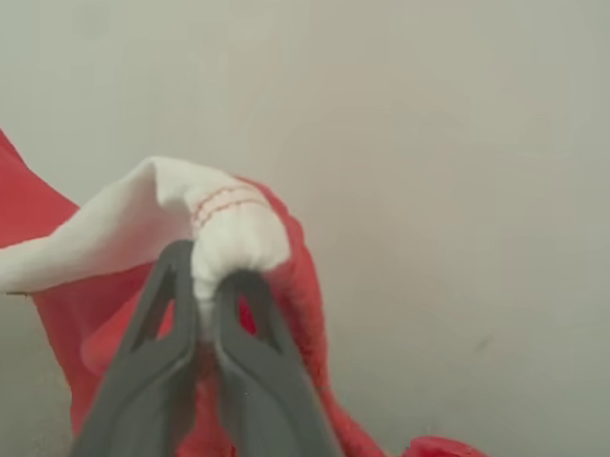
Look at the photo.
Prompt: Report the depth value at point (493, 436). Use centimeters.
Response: Somewhere near 43.7 cm.

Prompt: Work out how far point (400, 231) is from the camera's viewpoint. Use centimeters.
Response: Roughly 42.3 cm from the viewpoint.

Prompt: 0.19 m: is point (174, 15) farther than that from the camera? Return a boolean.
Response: true

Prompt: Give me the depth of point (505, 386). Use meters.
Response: The depth is 0.419 m.

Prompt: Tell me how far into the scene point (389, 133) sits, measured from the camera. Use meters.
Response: 0.403 m.

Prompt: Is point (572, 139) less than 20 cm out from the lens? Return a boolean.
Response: false

